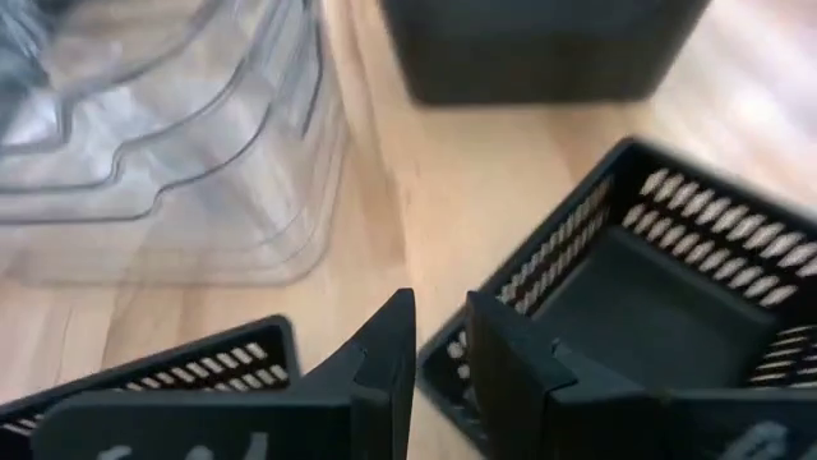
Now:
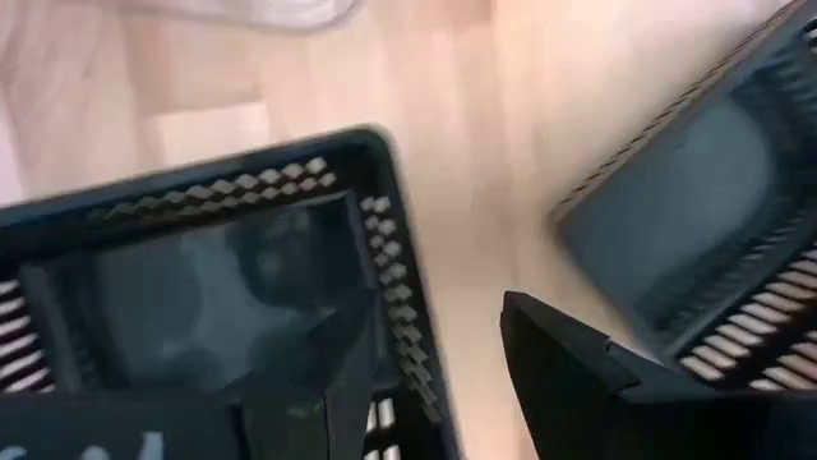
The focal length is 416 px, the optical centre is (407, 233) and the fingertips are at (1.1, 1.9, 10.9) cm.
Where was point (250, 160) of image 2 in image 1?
[205, 342]
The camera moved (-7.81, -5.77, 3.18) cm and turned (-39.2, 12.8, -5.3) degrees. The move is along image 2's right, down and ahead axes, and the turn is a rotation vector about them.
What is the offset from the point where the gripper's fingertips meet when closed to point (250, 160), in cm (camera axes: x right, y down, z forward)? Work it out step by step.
In image 1: (205, 342)
Lens distortion: small
Corrected for the turn = (205, 342) rotated by (39.2, -12.8, 5.3) degrees = (49, 5)
Shift in x = 49 - 250 = -201 px
Pixels from centre = 49 - 407 = -358 px
Depth = (focal length * move right - pixels from centre * move ahead) / shift = (416 * (-7.81) - (-358) * 3.18) / (-201) = (-3248.96 - (-1138.44)) / (-201) = -2110.52 / (-201) = 10.5 cm
Right of the camera = (x - centre x) * depth / focal length = (250 - 407) * 10.5 / 416 = -4.0 cm
Down from the camera = (y - centre y) * depth / focal length = (160 - 233) * 10.5 / 416 = -1.8 cm
Offset = (right, down, depth) - fingertips = (-4.0, -1.8, 10.5) - (1.1, 1.9, 10.9) = (-5.1, -3.7, -0.4) cm
Would the fingertips close on that exact spot? no
